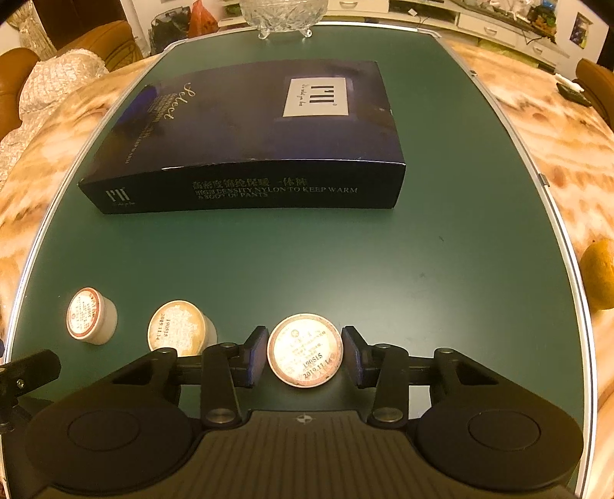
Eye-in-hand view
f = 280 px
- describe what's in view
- A black gripper is at a small round labelled container on a dark green tabletop, with two similar containers to the left and a dark box with printed text behind.
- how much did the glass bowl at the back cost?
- can't tell from a photo
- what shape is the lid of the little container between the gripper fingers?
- round, like a disc
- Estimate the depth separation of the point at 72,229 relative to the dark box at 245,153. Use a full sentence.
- The depth gap between the dark box at 245,153 and the farther point at 72,229 is 4.9 centimetres.
